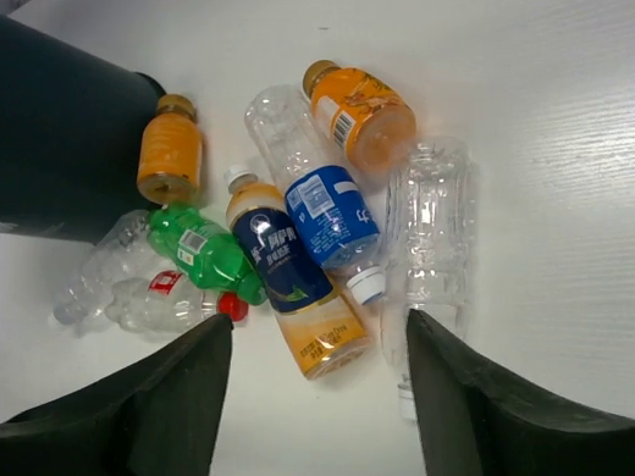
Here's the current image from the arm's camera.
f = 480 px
### Between point (260,452) and point (298,39), how far is it?
1) 0.099 metres
2) 0.414 metres
3) 0.257 metres
4) 0.159 metres
2

### Between point (392,155) and point (260,452), what's closest to the camera?
1) point (392,155)
2) point (260,452)
1

### Is point (487,219) in excess of 0.6 metres from the lens?
1) No
2) Yes
1

